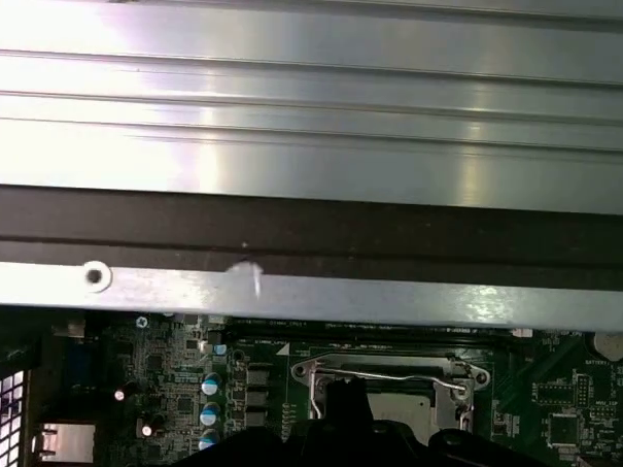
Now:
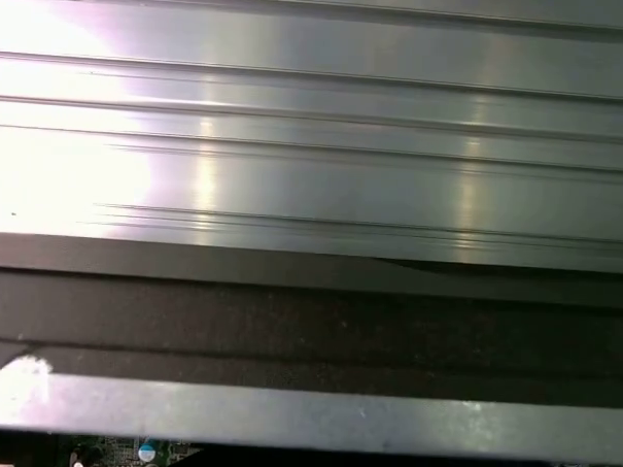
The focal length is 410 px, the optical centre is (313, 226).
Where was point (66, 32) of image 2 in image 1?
[115, 33]
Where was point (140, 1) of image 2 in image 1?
[183, 2]
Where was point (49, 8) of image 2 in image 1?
[99, 11]
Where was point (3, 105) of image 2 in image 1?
[57, 102]
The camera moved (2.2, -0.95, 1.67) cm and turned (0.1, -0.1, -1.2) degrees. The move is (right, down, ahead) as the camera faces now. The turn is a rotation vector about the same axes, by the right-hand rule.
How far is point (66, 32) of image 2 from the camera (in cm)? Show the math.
Match in image 1: (115, 33)
Lens distortion: small
Corrected for the turn = (115, 33) rotated by (-0.1, 0.1, 1.2) degrees = (120, 30)
Shift in x = 120 − 66 = 54 px
Pixels from centre = 120 − 313 = -193 px
Depth = (focal length × move right − pixels from centre × move ahead) ÷ shift = (410 × 2.2 − (-193) × 1.67) ÷ 54 = (902 − (-322.31)) ÷ 54 = 1224.31 ÷ 54 = 22.7 cm
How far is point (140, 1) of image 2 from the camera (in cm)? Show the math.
Match in image 1: (183, 2)
Lens distortion: small
Corrected for the turn = (183, 2) rotated by (-0.1, 0.1, 1.2) degrees = (189, 0)
Shift in x = 189 − 140 = 49 px
Pixels from centre = 189 − 313 = -124 px
Depth = (focal length × move right − pixels from centre × move ahead) ÷ shift = (410 × 2.2 − (-124) × 1.67) ÷ 49 = (902 − (-207.08)) ÷ 49 = 1109.08 ÷ 49 = 22.6 cm
